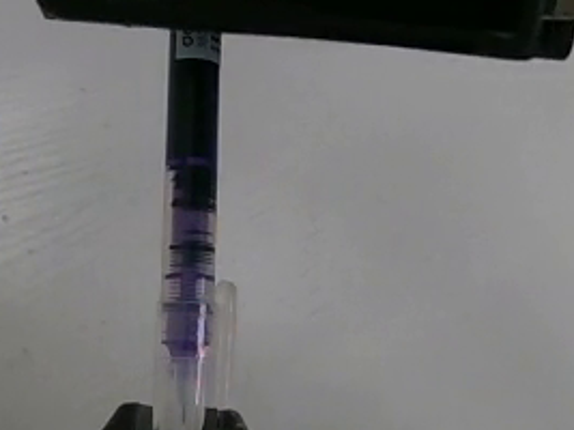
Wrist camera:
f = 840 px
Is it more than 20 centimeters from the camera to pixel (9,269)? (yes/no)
yes
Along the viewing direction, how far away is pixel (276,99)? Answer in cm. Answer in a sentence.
The estimated depth of pixel (276,99) from the camera is 41.6 centimeters.
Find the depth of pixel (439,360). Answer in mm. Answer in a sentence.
Pixel (439,360) is at a depth of 417 millimeters.
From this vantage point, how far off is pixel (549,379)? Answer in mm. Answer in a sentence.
The distance from the camera to pixel (549,379) is 468 millimeters.
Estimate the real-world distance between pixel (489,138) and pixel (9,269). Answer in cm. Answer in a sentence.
Pixel (9,269) lies at a distance from pixel (489,138) of about 31.8 centimeters.
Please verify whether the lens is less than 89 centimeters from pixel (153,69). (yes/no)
yes
